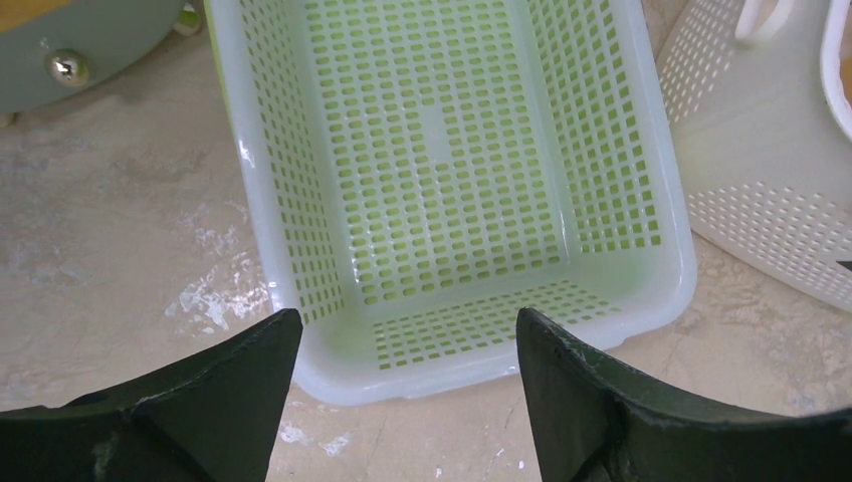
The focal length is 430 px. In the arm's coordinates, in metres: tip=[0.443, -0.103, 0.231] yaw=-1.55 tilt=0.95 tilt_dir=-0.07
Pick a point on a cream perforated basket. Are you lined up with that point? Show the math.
Cream perforated basket: pixel (451, 128)
Where the gripper would land if lowered straight down: (389, 300)
Gap right in the picture: about 0.049 m
Gap up in the picture: about 0.144 m
Picture right, in the arm's axes = (cos(yaw), sin(yaw)) = (cos(-1.55), sin(-1.55)) = (0.021, -1.000)
Picture up, in the arm's axes = (-sin(yaw), cos(yaw)) = (1.000, 0.021)
Move = gap right * picture right + gap up * picture up = 0.049 * (0.021, -1.000) + 0.144 * (1.000, 0.021) = (0.145, -0.046) m
Goal = tip + move = (0.443, -0.103) + (0.145, -0.046) = (0.588, -0.149) m
Distance to move = sqrt(0.145^2 + (-0.046)^2) = 0.152 m
Lined up (within 0.02 m)? 0.152 >= 0.02, so no
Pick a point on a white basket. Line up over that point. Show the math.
White basket: pixel (750, 57)
Where the gripper would land if lowered straight down: (389, 300)
Gap right in the picture: about 0.204 m
Gap up in the picture: about 0.147 m
Picture right, in the arm's axes = (cos(yaw), sin(yaw)) = (cos(-1.55), sin(-1.55)) = (0.021, -1.000)
Picture up, in the arm's axes = (-sin(yaw), cos(yaw)) = (1.000, 0.021)
Move = gap right * picture right + gap up * picture up = 0.204 * (0.021, -1.000) + 0.147 * (1.000, 0.021) = (0.151, -0.201) m
Goal = tip + move = (0.443, -0.103) + (0.151, -0.201) = (0.594, -0.304) m
Distance to move = sqrt(0.151^2 + (-0.201)^2) = 0.251 m
Lined up before the move (within 0.02 m)? 0.251 >= 0.02, so no
